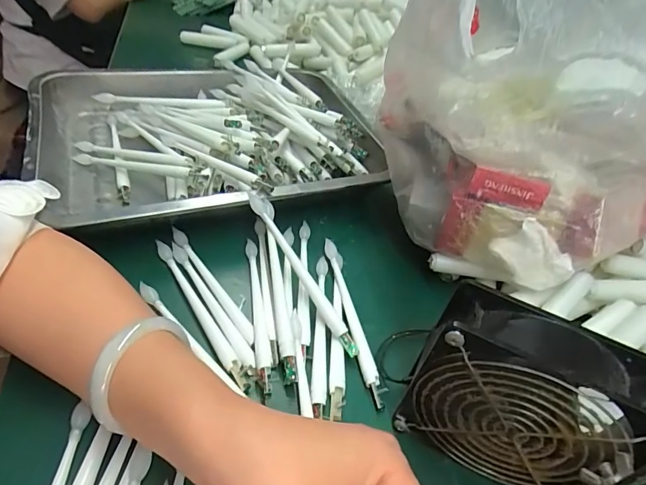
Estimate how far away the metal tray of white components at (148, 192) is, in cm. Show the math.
Edge pixels: (22, 177), (381, 145)
Physical size ≈ 38.9 cm
Apparent size = √((381 - 22)² + (177 - 145)²) = 360 px
Focal length ≈ 430 px
Depth = focal length × physical size / apparent size = 430 × 38.9 / 360 = 46.5 cm
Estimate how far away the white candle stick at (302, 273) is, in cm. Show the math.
Edge pixels: (250, 190), (357, 355)
Physical size ≈ 15.8 cm
Apparent size = √((357 - 250)² + (355 - 190)²) = 197 px
Depth = focal length × physical size / apparent size = 430 × 15.8 / 197 = 34.5 cm
